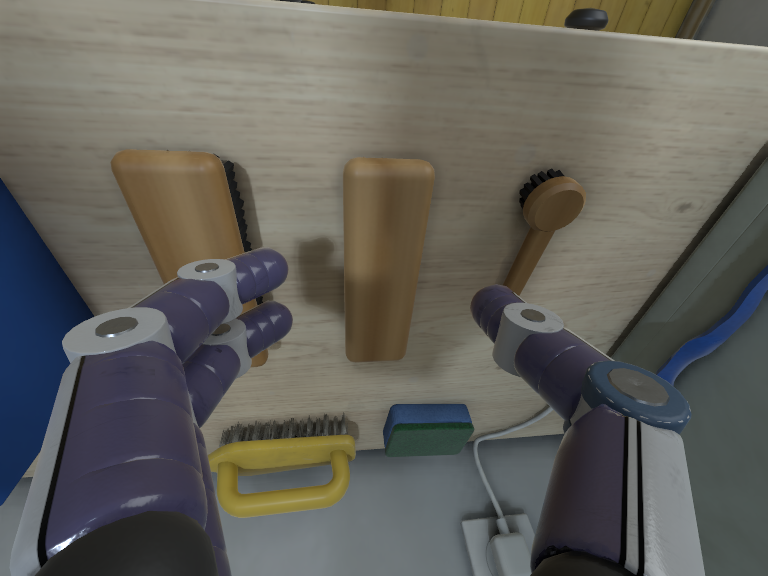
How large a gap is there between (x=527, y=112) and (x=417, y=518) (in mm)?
431

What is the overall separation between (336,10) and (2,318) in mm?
243

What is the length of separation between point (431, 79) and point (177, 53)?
0.126 metres

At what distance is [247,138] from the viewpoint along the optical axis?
0.591 feet

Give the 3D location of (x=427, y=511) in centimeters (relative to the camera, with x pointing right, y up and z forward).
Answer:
(5.3, -27.4, 39.1)

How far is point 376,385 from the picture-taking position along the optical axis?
1.119ft

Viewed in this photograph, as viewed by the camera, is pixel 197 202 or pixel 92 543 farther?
pixel 197 202

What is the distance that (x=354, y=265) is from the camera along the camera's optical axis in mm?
197

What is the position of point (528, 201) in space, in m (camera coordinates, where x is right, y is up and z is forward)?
(0.092, 0.055, 0.203)

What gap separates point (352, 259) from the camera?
19.4 cm

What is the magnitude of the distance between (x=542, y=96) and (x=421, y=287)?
5.83 inches

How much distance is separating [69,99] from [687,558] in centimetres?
26.7

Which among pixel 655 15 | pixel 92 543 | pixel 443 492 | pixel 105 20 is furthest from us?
pixel 655 15

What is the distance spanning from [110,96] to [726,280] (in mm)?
408

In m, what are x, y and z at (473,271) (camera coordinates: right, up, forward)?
(0.072, 0.013, 0.258)

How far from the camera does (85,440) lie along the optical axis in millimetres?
44

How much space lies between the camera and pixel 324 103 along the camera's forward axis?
0.174m

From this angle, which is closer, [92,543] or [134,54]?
[92,543]

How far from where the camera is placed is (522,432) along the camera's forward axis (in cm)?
44.9

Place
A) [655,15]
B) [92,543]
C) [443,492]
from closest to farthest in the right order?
[92,543], [443,492], [655,15]

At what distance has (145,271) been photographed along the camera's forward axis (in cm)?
22.6

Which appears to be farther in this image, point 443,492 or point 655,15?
point 655,15

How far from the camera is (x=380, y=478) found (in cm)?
41.7
